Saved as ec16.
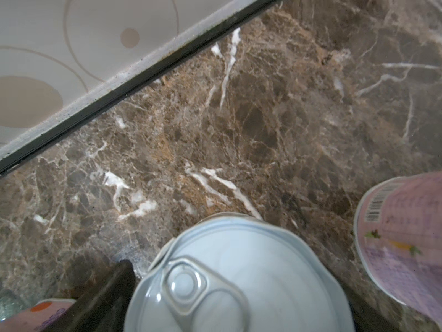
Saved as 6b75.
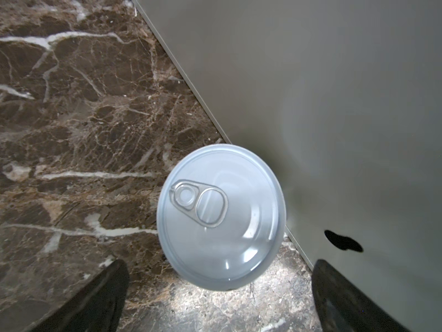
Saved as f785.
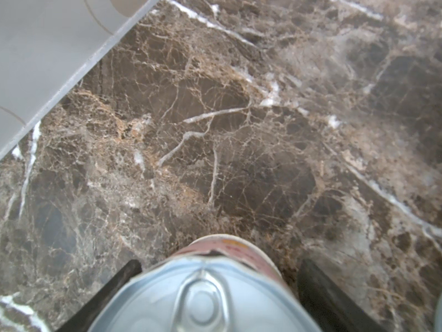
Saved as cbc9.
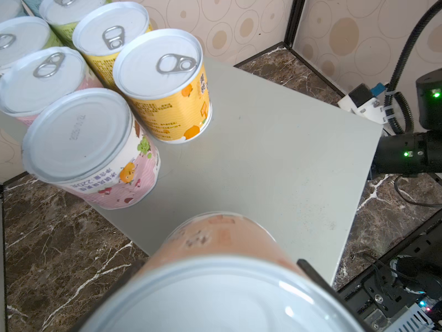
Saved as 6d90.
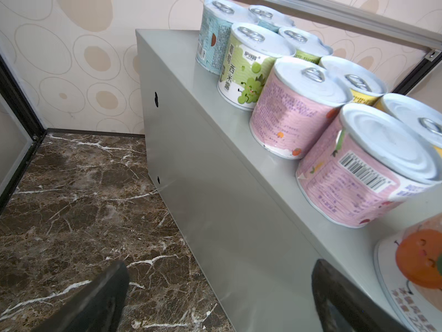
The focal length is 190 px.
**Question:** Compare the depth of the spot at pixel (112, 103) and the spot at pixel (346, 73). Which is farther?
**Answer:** the spot at pixel (112, 103)

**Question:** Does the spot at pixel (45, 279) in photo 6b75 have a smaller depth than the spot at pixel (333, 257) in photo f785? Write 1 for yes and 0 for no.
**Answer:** 0

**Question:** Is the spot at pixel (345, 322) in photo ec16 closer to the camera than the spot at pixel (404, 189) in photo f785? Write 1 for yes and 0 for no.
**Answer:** 1

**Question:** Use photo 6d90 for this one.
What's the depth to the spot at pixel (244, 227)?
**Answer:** 21.4 cm

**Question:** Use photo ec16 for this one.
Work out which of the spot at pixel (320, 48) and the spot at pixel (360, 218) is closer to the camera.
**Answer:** the spot at pixel (360, 218)

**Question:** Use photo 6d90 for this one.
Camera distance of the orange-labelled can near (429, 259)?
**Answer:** 10.8 cm

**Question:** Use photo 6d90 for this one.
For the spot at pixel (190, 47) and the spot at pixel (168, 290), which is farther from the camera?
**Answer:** the spot at pixel (168, 290)

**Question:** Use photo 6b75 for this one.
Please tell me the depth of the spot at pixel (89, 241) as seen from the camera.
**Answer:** 13.9 cm

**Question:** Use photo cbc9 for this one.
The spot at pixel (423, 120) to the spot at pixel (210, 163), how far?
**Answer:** 28.5 cm

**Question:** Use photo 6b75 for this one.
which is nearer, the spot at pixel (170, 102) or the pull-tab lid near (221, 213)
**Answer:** the pull-tab lid near (221, 213)

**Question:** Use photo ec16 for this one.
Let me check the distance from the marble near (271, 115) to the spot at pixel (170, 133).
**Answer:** 7.7 cm

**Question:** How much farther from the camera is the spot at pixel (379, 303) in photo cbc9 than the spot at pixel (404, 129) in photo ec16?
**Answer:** 25.9 cm

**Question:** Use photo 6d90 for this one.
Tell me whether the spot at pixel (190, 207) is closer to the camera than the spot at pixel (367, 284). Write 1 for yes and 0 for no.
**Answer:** 0

